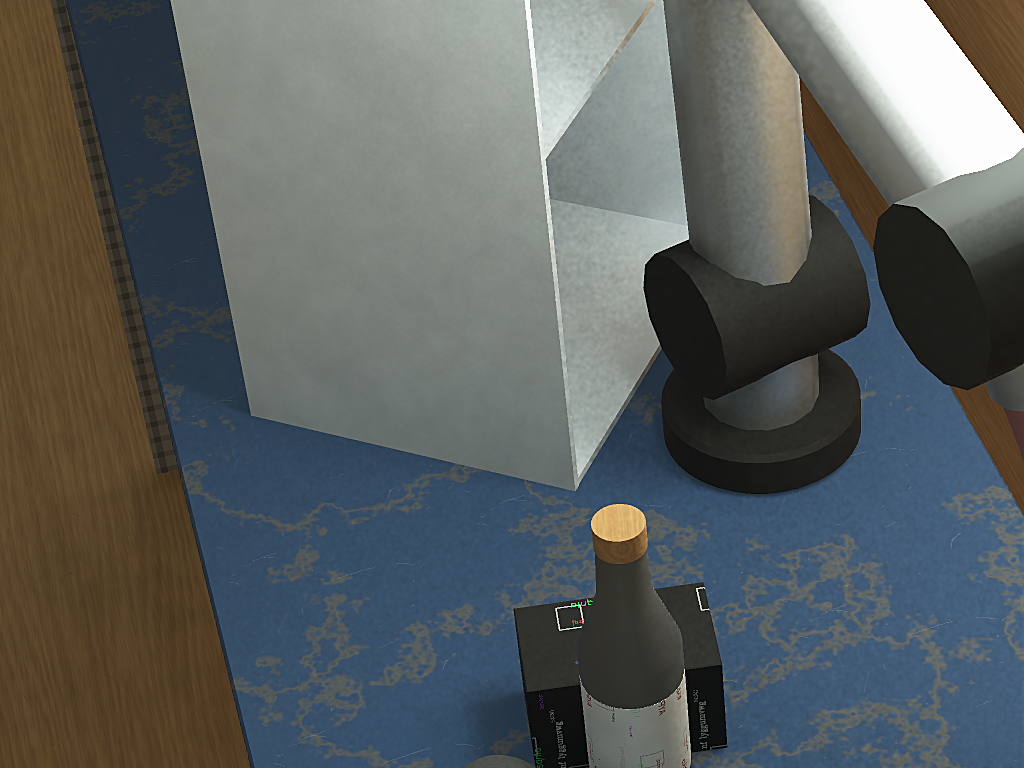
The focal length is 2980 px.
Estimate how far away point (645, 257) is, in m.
2.169
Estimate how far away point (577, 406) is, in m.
2.049
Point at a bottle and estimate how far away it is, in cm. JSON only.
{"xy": [630, 655], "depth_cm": 165.7}
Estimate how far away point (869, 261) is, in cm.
215.1
